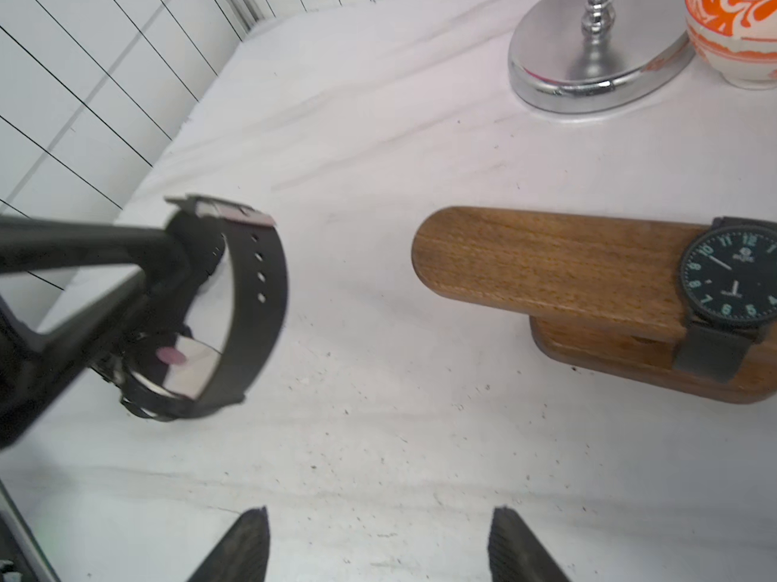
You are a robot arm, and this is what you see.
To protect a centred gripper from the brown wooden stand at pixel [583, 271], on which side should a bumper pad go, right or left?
right
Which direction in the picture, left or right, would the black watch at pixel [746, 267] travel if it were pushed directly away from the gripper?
right
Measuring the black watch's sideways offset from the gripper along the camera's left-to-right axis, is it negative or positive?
positive
